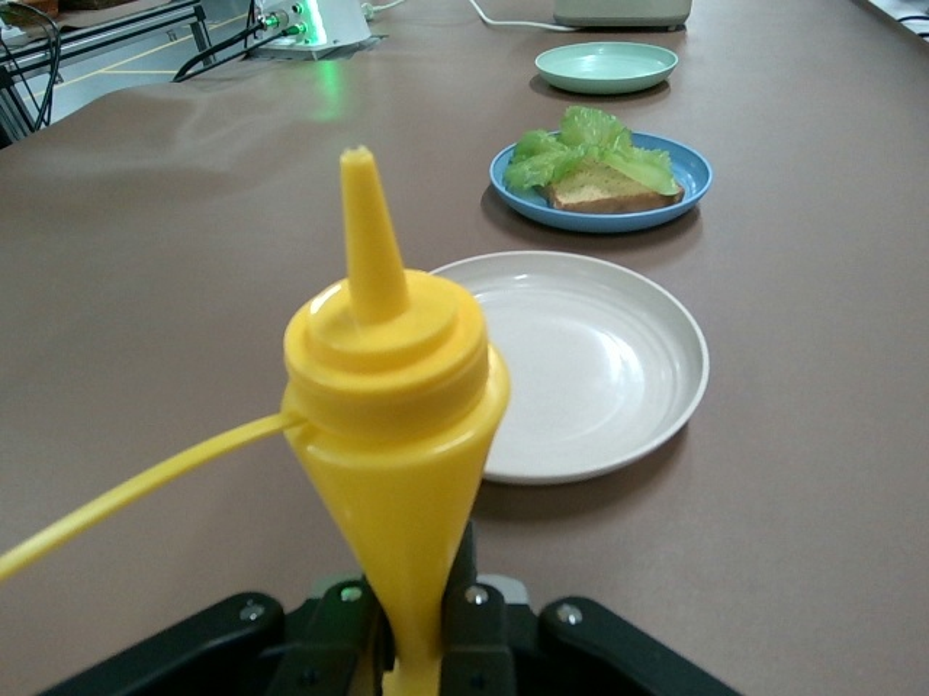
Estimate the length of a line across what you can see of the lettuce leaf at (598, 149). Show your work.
Actual span ≈ 14.0 cm
Endpoints: (515, 147), (666, 151)
Span in the image = √((666 - 515)² + (151 - 147)²) = 151 px
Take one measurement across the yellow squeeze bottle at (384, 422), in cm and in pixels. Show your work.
Actual span ≈ 3.8 cm
Endpoints: (284, 399), (489, 448)
Span in the image = √((489 - 284)² + (448 - 399)²) = 211 px
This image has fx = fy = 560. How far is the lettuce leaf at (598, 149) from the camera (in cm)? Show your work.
Depth = focal length · actual span / span in the image = 560 · 14.0 / 151 = 51.9 cm
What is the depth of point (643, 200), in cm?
47.7
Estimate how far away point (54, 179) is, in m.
0.632
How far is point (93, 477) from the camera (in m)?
0.305
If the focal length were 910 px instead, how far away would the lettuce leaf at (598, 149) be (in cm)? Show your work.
Depth = focal length · actual span / span in the image = 910 · 14.0 / 151 = 84.4 cm
